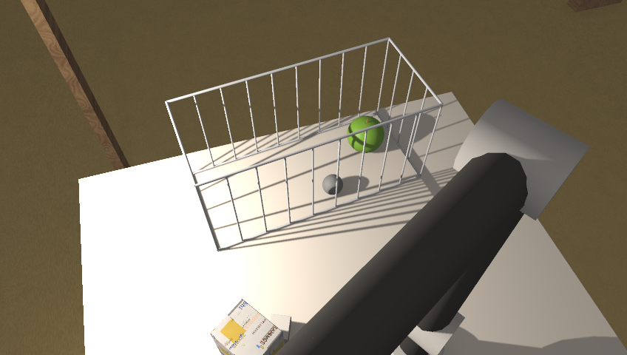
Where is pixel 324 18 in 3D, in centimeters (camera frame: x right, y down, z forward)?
(6.1, -90.5, 274.5)

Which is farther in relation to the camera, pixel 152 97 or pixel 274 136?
pixel 152 97

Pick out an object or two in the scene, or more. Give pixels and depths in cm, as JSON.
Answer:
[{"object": "ball", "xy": [331, 184], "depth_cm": 90.8}]

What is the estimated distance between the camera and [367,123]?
37.49 inches

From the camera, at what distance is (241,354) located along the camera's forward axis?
2.083 feet

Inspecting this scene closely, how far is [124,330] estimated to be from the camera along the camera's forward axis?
78.4cm

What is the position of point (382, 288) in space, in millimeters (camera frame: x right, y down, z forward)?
(44, 70, 306)

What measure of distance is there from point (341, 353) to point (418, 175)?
70.7 centimetres

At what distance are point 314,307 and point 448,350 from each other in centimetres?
22.3

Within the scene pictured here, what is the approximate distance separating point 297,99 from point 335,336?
676 mm

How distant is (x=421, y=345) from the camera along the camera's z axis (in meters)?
0.642

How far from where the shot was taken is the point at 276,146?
1.003 m

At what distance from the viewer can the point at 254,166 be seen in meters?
0.720

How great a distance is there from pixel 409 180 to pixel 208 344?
476mm

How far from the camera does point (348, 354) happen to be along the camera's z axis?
288 mm

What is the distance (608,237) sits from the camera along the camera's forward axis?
192.2 cm

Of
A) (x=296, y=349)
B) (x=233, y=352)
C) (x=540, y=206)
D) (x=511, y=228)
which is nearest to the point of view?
(x=296, y=349)

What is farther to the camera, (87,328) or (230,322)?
(87,328)
